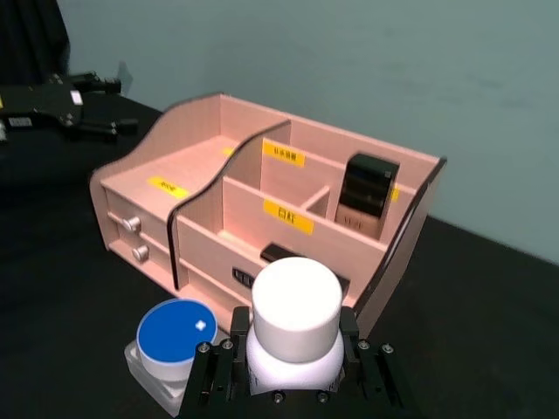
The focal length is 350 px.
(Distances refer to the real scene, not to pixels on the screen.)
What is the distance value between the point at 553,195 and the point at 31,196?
651mm

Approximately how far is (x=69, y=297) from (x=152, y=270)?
76mm

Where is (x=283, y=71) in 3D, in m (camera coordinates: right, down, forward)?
(0.010, -0.222, 0.548)

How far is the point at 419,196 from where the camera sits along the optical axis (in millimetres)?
251

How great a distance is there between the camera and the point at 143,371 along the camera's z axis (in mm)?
228

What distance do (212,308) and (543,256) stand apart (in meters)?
0.416

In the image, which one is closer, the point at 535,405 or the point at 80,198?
the point at 535,405

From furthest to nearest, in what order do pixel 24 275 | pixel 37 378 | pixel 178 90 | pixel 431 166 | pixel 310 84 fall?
1. pixel 178 90
2. pixel 310 84
3. pixel 24 275
4. pixel 431 166
5. pixel 37 378

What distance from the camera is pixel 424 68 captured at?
42.8cm

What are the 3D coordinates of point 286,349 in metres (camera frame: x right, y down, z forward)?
(0.003, 0.050, 0.123)

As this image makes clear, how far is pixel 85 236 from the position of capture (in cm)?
39.0

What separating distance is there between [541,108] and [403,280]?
0.801 feet

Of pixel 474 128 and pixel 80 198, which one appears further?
pixel 80 198

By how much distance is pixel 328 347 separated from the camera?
130mm

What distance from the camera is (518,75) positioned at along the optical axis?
376 millimetres

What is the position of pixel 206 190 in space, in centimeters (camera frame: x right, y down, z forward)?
(-6.2, -1.7, 30.6)

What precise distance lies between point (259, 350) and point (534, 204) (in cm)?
43.2

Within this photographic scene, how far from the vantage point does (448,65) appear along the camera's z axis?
16.20 inches

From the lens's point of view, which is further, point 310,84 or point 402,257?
point 310,84

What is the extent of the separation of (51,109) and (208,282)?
24.7 centimetres

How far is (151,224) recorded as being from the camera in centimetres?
31.5

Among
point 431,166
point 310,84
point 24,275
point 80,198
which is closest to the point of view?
point 431,166

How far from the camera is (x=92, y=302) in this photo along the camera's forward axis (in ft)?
1.032
